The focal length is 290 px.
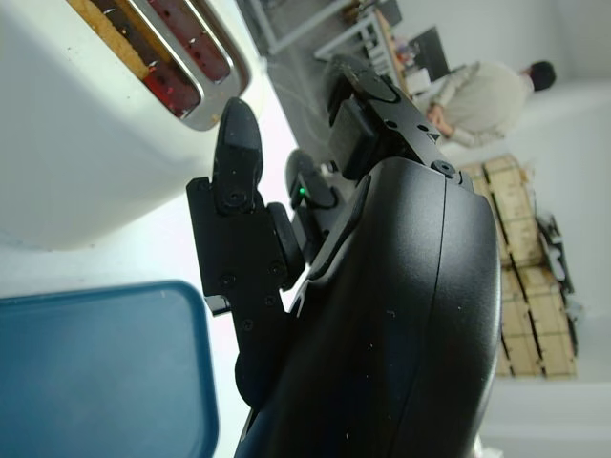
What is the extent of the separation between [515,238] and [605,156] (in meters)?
1.14

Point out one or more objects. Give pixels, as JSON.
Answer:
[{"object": "toast", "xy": [106, 29]}]

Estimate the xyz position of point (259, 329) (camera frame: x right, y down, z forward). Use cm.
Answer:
(-0.9, 2.6, 7.0)

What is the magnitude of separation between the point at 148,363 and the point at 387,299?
9.63 inches

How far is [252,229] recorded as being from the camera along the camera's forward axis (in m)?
0.08

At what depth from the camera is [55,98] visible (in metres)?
0.10

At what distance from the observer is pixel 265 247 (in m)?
0.08

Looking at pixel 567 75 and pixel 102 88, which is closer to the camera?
pixel 102 88

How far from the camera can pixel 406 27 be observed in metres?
3.07

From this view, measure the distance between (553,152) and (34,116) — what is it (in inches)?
148.80

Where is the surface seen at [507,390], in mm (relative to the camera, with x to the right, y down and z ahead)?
(2080, 1642, 2811)

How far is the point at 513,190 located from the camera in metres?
2.74

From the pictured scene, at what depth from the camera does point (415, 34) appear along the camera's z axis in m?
3.07

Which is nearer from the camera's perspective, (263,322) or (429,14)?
(263,322)

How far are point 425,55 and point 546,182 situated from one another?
178.8 centimetres

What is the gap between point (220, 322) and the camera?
31.4cm

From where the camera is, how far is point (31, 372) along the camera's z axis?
0.17 m

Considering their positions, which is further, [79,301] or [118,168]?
[79,301]
